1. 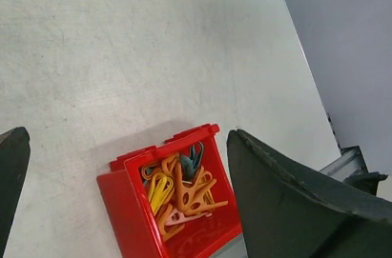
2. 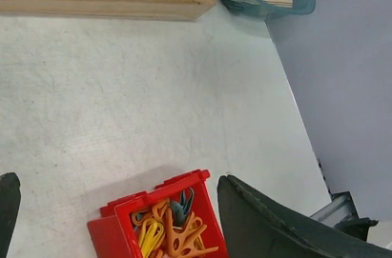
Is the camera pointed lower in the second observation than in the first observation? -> no
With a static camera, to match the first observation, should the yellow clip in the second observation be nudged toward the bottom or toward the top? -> toward the top
